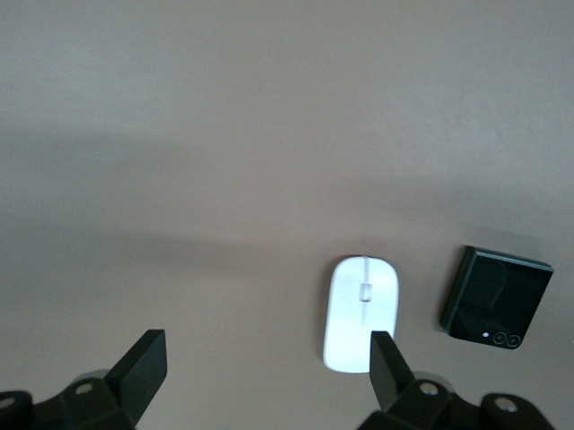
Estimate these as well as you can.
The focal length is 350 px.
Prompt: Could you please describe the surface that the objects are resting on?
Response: They are resting on a plain, smooth, greyish-beige surface.

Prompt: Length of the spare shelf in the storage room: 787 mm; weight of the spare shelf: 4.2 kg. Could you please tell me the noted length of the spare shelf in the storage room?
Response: The spare shelf's noted length is 787 mm.

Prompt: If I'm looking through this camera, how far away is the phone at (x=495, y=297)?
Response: around 300 mm

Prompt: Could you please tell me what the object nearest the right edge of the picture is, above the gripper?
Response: It looks like a dark, folded flip phone with camera lenses at one corner.

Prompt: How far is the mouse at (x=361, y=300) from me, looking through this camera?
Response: around 288 mm

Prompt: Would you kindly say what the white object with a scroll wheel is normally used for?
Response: Controlling a computer's cursor

